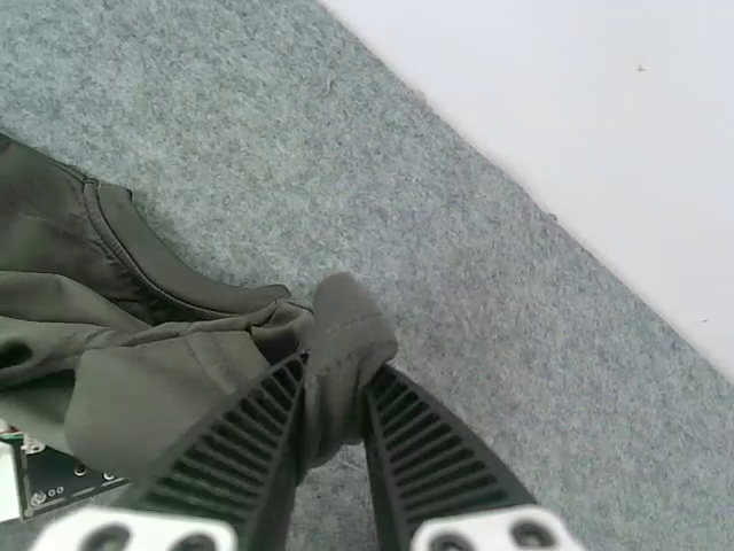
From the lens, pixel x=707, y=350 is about 18.1 in away.
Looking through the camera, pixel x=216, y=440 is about 3.6 in away.
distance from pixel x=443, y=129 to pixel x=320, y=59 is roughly 4.0 in
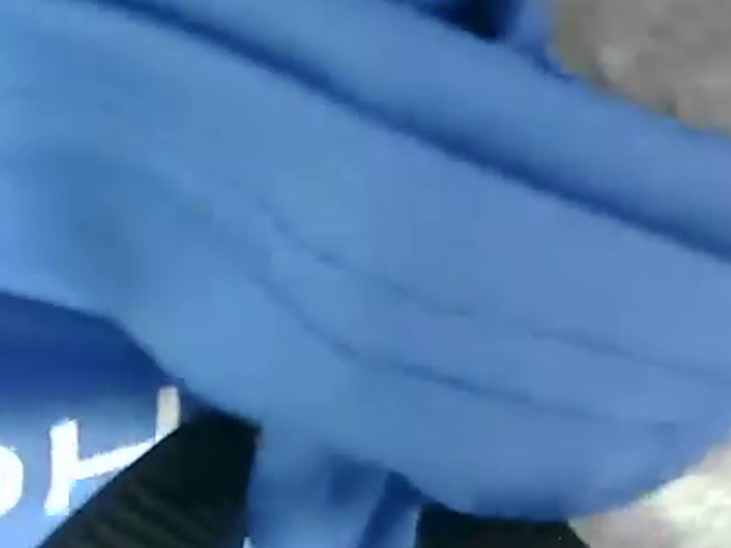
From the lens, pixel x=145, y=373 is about 4.4 in away.
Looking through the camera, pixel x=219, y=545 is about 3.8 in away.
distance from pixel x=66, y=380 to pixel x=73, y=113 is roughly 1.6 in
